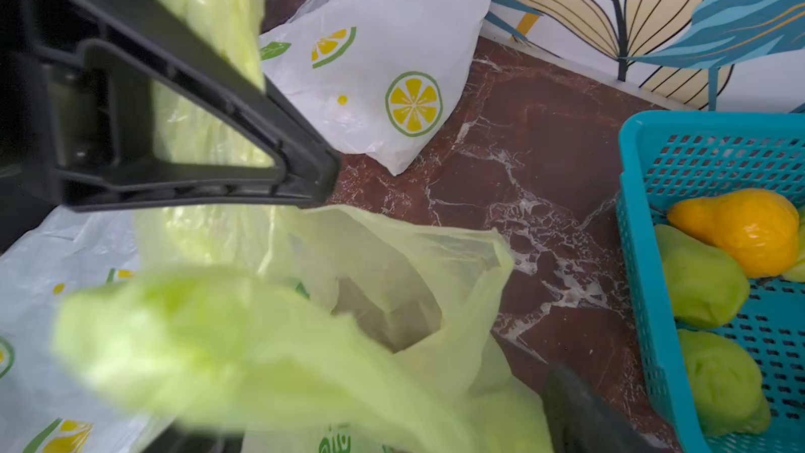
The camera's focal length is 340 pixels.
<question>Ignoring horizontal offset, is the basket at (691,155) down or up from the green pear at (707,283) in the frame?</question>
<answer>up</answer>
<question>In this image, should the gripper shift left or right to narrow the gap between itself and the basket at (691,155)?</question>
<answer>right</answer>
<question>which direction does the green pear at (707,283) need to go to line up with the gripper, right or left as seen in the picture?</question>
<answer>left</answer>
